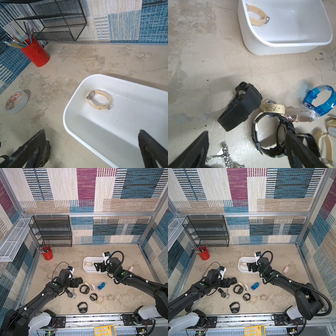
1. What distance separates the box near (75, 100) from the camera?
10.8 in
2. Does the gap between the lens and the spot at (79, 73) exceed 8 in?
Yes
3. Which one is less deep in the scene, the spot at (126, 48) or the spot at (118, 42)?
The spot at (126, 48)
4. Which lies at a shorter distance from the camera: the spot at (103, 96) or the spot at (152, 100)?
The spot at (152, 100)
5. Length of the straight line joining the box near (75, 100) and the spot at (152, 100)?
7.8 in
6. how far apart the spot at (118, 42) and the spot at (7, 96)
23.8 in
